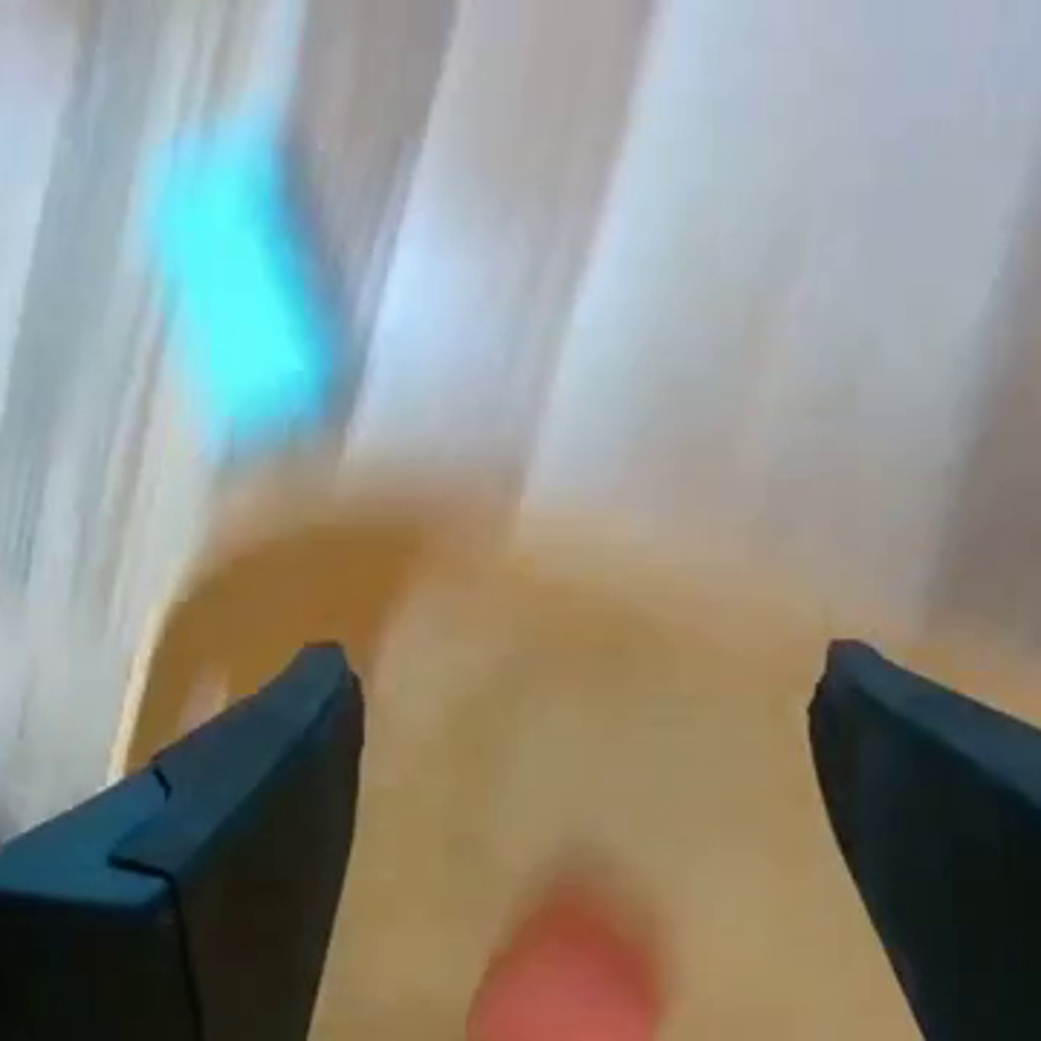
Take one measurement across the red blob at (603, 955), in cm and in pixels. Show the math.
Actual span ≈ 4.2 cm
Opposite edges: (493, 955), (663, 955)
Span in the image = 663 − 493 = 170 px
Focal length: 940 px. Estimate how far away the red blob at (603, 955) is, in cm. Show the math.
Depth = focal length × actual span ÷ span in the image = 940 × 4.2 ÷ 170 = 23.2 cm
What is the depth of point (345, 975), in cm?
24.1
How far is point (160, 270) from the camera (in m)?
0.226
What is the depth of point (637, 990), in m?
0.224
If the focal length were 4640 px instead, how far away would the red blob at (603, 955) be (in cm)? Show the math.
Depth = focal length × actual span ÷ span in the image = 4640 × 4.2 ÷ 170 = 114.6 cm
